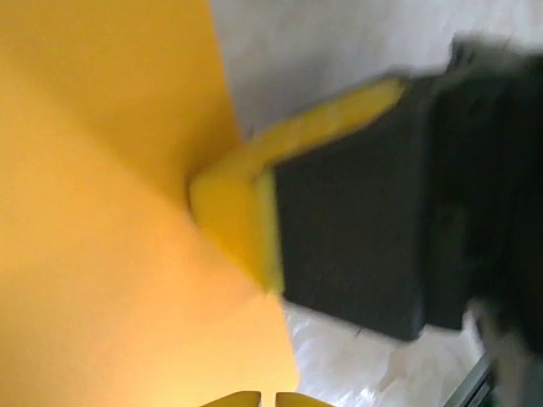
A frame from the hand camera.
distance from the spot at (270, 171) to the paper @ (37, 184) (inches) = 2
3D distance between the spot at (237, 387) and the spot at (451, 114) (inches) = 5
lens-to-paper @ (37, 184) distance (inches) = 4
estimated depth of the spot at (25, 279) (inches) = 4
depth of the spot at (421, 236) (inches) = 4
